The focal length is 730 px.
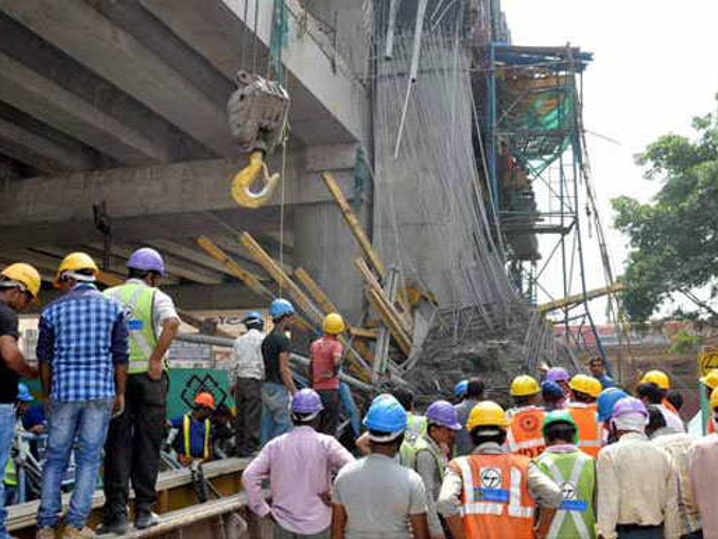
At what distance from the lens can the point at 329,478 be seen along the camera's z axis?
4.28 meters

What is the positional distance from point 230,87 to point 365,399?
5354 mm

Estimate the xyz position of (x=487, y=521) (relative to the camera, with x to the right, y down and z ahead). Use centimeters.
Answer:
(65, 126, 364)

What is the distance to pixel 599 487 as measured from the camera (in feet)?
12.8

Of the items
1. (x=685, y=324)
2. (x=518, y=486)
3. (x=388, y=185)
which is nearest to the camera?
(x=518, y=486)

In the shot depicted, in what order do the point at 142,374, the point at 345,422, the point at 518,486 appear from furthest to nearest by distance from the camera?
the point at 345,422, the point at 142,374, the point at 518,486

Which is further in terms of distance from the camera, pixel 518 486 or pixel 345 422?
pixel 345 422

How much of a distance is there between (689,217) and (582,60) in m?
8.84

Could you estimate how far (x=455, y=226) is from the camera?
12124 mm

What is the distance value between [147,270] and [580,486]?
9.71 feet

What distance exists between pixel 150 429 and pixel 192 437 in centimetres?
368

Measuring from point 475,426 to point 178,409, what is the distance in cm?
979

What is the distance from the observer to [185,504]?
250 inches

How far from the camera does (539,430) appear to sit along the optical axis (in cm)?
514

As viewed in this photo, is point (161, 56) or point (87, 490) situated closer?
point (87, 490)

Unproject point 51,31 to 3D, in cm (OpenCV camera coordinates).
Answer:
(-380, -294, 921)

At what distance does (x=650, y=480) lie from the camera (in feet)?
12.7

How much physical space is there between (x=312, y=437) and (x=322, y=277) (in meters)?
8.42

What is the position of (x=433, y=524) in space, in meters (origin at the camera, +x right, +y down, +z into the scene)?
(0.36, 1.25, 3.57)

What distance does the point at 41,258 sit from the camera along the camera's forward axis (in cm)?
2074

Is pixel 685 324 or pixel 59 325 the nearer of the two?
pixel 59 325

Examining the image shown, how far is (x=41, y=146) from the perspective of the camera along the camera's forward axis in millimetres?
13141

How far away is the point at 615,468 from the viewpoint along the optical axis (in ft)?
12.8
